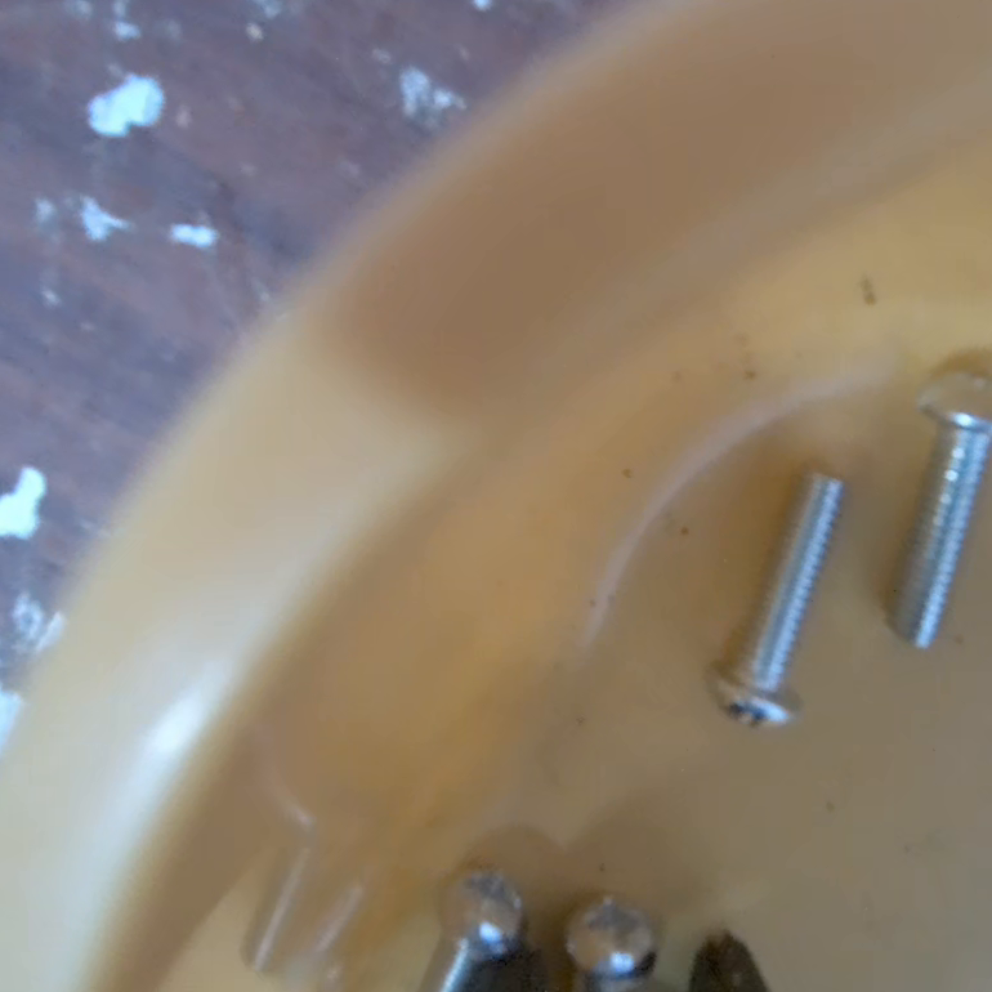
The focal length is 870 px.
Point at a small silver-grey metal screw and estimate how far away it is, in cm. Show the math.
Pixel: (747, 680)
Edges: (746, 723), (799, 484)
Span in pixels = √((799 − 746)² + (723 − 484)²) = 245 px
Physical span ≈ 2.5 cm
Depth = focal length × physical span ÷ span in pixels = 870 × 2.5 ÷ 245 = 8.9 cm
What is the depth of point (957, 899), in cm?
9.6
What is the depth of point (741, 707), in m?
0.09
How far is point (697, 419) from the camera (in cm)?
8.9
